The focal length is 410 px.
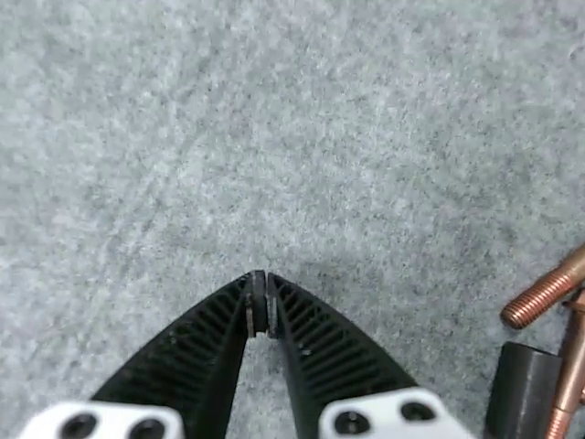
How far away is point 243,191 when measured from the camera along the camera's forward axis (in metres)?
0.15

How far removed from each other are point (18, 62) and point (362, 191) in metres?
0.13

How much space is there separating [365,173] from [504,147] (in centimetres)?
5.5

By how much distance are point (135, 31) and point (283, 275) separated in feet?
0.34

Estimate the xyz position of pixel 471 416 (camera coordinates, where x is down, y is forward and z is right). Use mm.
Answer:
(76, 154, 70)

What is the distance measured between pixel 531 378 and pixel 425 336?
37mm

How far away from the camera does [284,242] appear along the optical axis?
0.15 meters

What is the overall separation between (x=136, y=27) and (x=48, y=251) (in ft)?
0.28

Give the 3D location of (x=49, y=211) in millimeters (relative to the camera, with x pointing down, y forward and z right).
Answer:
(0, 147, -82)

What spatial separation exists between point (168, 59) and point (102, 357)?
0.354 feet

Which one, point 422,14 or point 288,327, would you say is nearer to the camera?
point 288,327

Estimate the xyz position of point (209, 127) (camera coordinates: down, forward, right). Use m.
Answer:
(-0.031, 0.151, -0.026)

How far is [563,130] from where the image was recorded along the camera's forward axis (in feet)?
0.53

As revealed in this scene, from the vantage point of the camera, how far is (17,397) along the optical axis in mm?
144

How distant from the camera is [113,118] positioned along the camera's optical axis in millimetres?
150

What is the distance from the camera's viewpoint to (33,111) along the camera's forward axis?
0.489 feet

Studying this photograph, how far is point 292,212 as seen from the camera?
0.15m

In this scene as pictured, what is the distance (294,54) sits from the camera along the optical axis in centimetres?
15.3

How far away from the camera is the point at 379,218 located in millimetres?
155

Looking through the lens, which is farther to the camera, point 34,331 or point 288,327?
point 34,331
